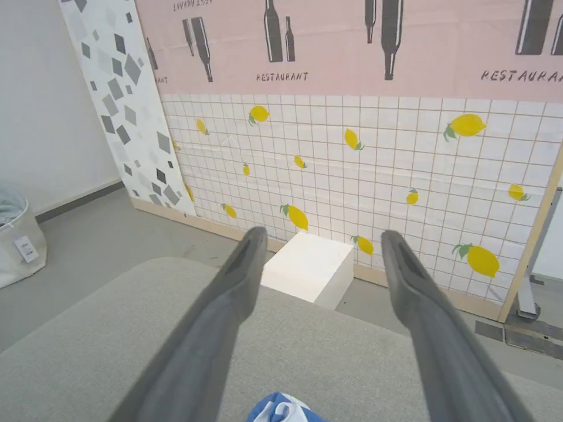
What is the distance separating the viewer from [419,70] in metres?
0.615

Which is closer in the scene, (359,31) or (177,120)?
(359,31)

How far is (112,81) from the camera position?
1.277 m

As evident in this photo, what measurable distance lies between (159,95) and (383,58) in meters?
0.859

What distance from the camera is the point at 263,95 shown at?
878mm

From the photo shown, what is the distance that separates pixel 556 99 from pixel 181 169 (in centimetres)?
124.0

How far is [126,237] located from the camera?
4.912ft

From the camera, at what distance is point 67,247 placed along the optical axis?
1489 mm

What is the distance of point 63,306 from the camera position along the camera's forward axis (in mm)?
1122

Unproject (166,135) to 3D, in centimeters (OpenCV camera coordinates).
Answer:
(-46.1, -30.9, 123.2)

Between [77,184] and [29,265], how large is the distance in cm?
67.2

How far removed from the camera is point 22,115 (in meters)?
1.539

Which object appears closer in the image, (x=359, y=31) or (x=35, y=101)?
(x=359, y=31)

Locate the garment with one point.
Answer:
(284, 409)

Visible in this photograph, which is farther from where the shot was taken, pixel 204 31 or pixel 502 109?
pixel 204 31

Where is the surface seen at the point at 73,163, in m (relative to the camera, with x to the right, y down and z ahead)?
(-1.185, -0.275, 1.780)

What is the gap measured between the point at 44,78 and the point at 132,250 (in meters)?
1.031

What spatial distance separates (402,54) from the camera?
0.621 metres
